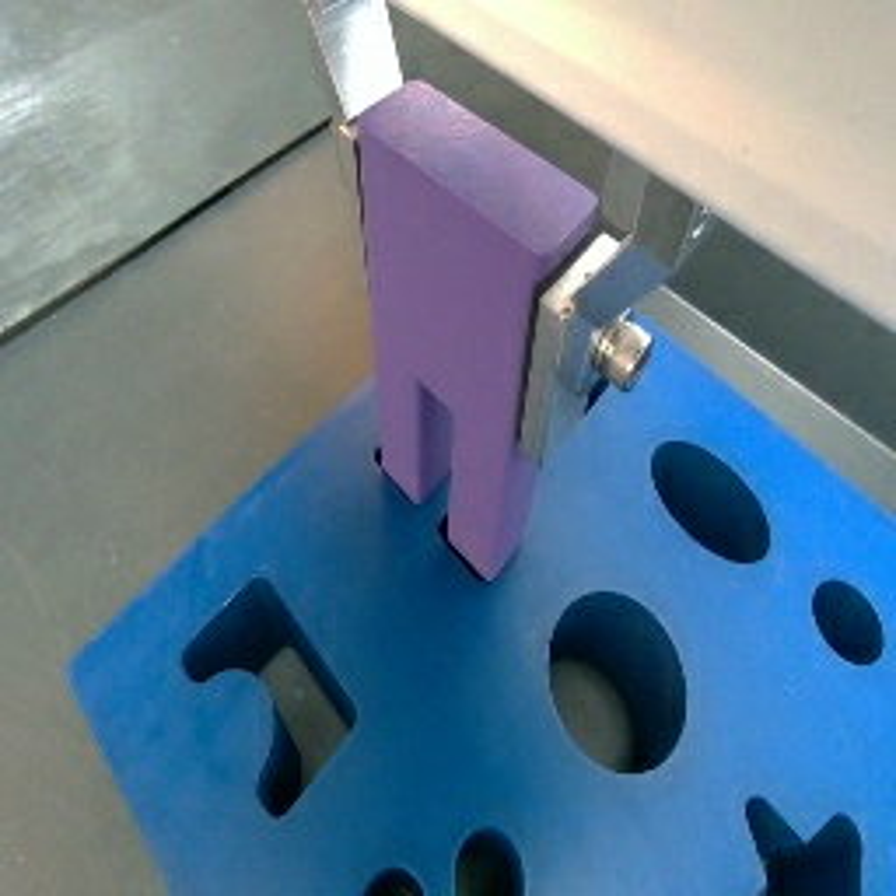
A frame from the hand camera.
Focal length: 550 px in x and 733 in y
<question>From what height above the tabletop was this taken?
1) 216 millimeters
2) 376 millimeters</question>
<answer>1) 216 millimeters</answer>
